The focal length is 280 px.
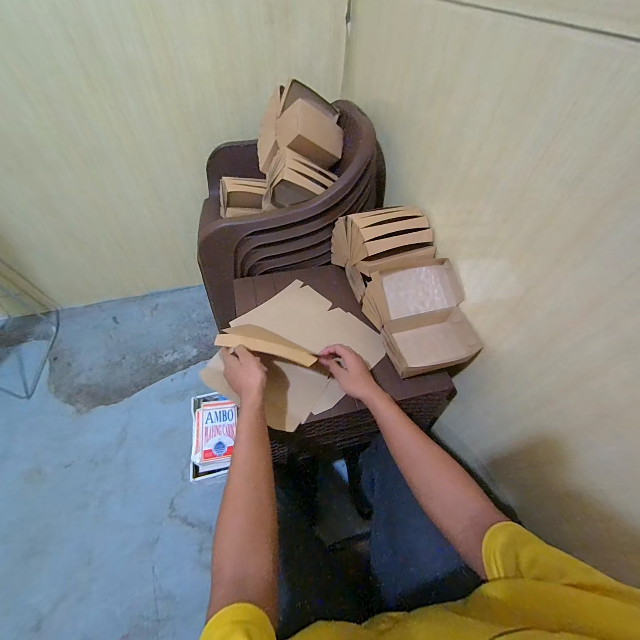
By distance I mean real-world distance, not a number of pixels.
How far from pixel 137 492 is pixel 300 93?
1418 mm

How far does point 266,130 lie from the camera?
2.924 ft

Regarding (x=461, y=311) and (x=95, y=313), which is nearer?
(x=461, y=311)

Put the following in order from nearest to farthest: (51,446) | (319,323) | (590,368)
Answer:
1. (590,368)
2. (319,323)
3. (51,446)

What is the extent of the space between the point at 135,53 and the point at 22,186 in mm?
737

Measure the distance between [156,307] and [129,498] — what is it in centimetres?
91.1

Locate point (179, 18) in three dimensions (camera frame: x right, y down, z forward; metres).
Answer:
(-0.447, -0.960, 0.900)

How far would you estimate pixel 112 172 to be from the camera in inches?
47.12

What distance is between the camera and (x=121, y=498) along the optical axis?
100.2 centimetres

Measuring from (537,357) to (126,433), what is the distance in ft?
4.537

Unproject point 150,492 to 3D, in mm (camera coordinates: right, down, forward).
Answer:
(-600, 609, 997)

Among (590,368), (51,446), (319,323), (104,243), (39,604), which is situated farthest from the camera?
(104,243)

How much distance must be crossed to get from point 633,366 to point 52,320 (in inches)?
81.85

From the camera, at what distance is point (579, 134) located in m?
0.365

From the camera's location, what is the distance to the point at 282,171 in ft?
2.499

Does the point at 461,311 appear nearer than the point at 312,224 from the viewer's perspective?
Yes

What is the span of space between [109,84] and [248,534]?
1407mm

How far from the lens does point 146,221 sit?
1.374 metres

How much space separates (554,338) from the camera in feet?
1.501

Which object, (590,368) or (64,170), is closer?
(590,368)

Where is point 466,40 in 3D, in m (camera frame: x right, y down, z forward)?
(0.274, -0.521, 0.528)

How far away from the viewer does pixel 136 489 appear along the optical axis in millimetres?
1009

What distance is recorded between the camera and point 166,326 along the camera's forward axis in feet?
4.763
